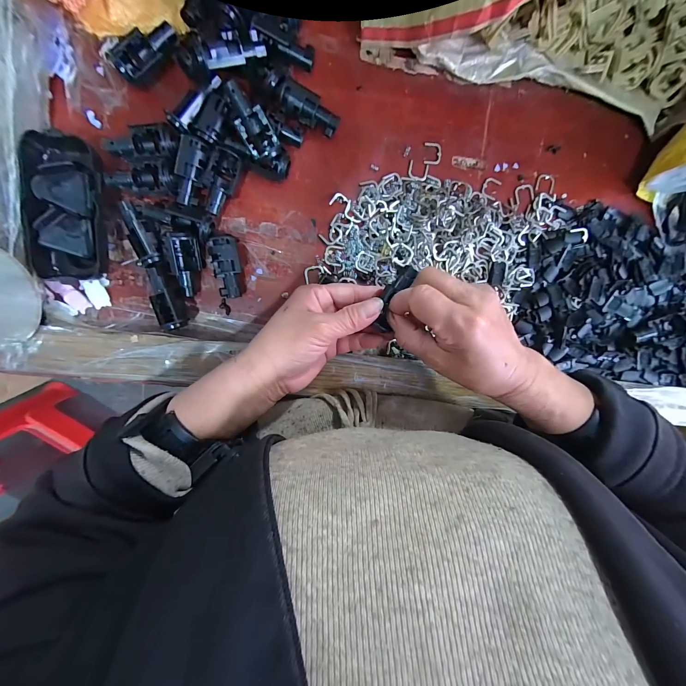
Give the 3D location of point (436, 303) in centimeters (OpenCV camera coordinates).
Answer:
(5.9, -2.5, 18.6)

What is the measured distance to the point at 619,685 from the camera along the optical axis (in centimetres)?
9.1

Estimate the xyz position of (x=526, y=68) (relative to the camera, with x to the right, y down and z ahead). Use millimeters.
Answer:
(167, -250, 268)

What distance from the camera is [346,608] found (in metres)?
0.105

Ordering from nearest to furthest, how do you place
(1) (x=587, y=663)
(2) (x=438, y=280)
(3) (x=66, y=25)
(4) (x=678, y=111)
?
(1) (x=587, y=663) < (2) (x=438, y=280) < (3) (x=66, y=25) < (4) (x=678, y=111)

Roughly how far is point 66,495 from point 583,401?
35.0 centimetres

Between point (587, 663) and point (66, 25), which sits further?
point (66, 25)

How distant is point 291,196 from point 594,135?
0.310 m

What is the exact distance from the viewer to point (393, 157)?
10.94 inches

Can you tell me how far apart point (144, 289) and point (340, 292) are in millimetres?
181

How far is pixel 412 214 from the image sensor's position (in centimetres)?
27.6

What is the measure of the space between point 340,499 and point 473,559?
0.055 meters

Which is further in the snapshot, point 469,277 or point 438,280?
point 469,277

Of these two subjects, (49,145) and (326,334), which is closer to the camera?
(326,334)

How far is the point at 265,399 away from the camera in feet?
0.708

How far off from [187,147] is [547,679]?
14.08 inches

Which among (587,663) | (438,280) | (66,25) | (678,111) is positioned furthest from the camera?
(678,111)

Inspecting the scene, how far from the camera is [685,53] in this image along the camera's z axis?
0.254 meters

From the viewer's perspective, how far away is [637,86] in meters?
0.281

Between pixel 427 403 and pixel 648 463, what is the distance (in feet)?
0.486

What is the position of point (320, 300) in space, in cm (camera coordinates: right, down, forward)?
(-1.7, -3.2, 22.2)

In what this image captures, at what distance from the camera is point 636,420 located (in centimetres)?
20.0

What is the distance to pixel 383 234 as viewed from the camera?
10.89 inches
